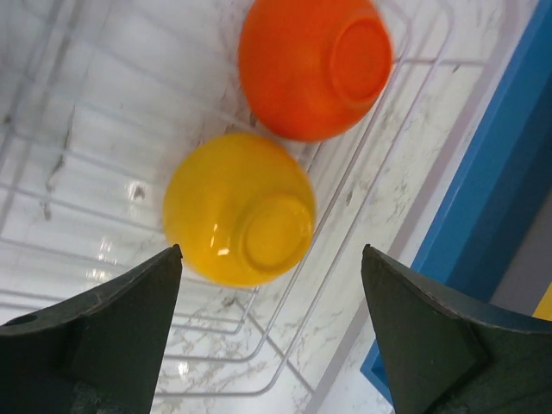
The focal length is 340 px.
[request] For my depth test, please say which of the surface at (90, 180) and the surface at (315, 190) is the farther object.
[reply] the surface at (315, 190)
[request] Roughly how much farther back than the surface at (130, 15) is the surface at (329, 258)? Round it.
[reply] about 0.14 m
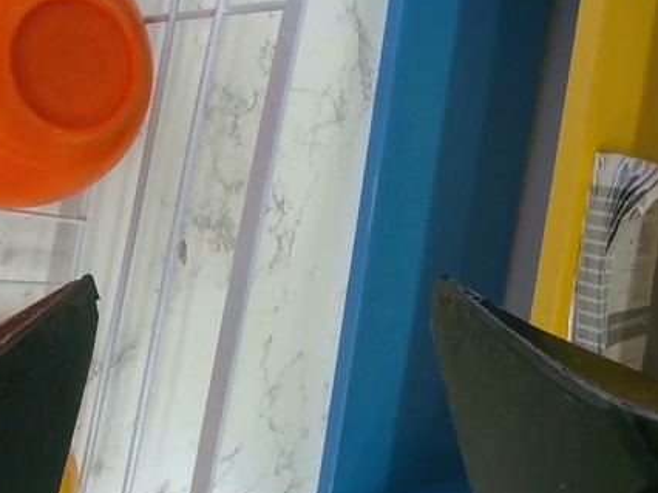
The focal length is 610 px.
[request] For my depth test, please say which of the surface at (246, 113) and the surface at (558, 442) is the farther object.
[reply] the surface at (246, 113)
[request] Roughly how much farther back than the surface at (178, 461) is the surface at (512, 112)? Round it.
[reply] about 0.18 m
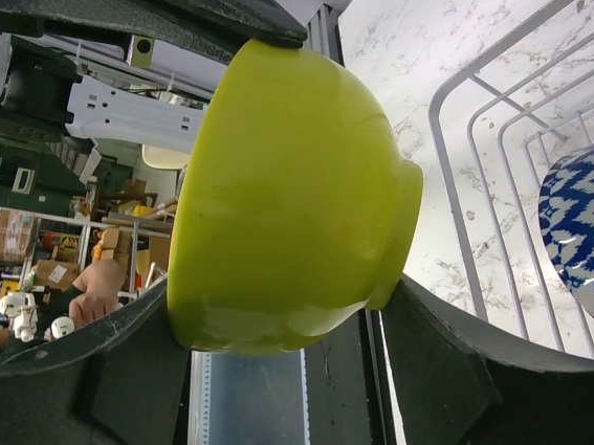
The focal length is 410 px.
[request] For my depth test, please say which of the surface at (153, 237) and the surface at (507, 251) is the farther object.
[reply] the surface at (153, 237)
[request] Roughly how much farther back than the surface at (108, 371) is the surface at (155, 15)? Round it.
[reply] about 0.04 m
